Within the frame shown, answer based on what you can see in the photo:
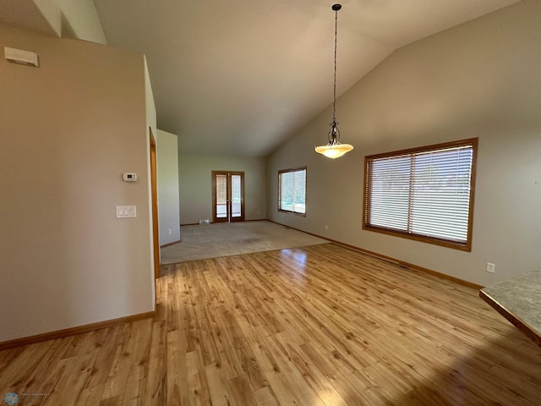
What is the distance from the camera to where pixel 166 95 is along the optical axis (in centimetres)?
452

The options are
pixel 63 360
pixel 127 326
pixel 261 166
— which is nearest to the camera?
pixel 63 360

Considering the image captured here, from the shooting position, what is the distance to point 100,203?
82.8 inches

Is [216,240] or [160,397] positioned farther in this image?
[216,240]

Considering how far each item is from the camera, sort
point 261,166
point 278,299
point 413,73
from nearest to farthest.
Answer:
point 278,299 → point 413,73 → point 261,166

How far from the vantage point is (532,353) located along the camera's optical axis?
1822 millimetres

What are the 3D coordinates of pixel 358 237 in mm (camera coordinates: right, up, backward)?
(1970, -763, -4867)

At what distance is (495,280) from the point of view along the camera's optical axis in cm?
288

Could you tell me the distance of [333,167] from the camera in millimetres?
5551

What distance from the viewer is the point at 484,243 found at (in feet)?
9.80

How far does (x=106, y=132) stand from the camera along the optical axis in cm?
210

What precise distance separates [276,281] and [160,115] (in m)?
4.72

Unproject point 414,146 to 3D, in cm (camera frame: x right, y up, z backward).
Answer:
(249, 97, -378)

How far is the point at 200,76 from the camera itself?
4.14 m

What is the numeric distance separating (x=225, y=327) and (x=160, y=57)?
4.12 m

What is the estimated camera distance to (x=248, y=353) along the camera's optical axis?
184 centimetres

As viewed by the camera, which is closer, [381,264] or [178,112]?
[381,264]

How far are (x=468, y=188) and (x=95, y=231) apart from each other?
15.4 feet

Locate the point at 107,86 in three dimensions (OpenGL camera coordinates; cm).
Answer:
(-155, 111, -208)

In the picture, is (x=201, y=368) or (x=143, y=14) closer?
(x=201, y=368)

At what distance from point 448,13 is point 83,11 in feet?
14.5

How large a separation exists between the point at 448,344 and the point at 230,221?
25.3 ft

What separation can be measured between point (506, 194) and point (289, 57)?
381 cm
